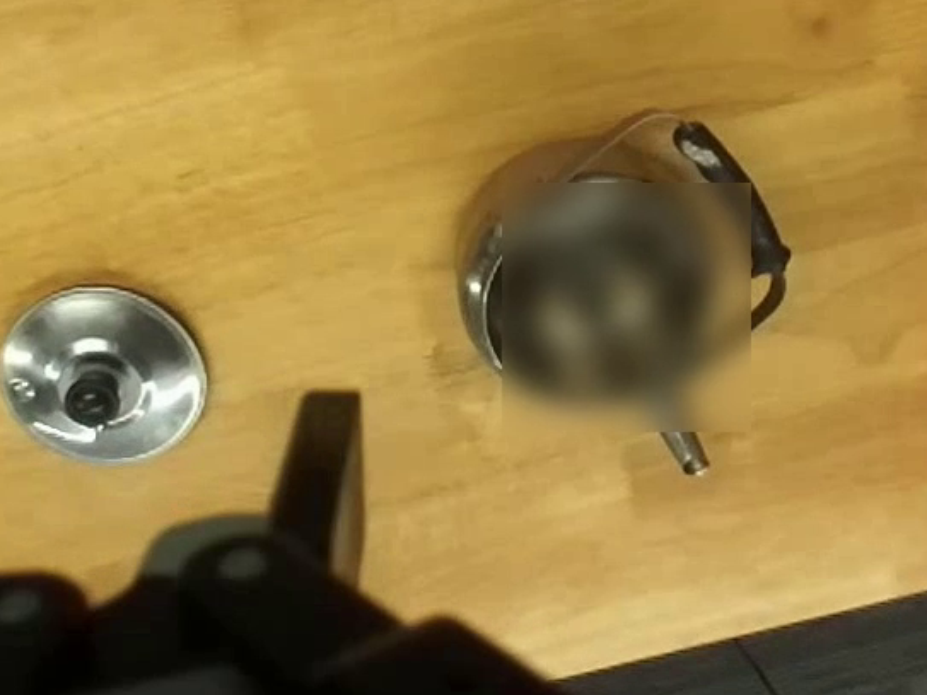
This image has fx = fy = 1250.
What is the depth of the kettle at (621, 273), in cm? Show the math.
True size ≈ 13.3 cm
Edge pixels: (557, 396), (700, 124)
Size in pixels = √((700 − 557)² + (396 − 124)²) = 307 px
Depth = focal length × true size ÷ size in pixels = 1250 × 13.3 ÷ 307 = 54.2 cm
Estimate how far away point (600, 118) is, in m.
0.57
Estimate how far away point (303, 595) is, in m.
0.11
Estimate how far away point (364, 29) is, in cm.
54.0
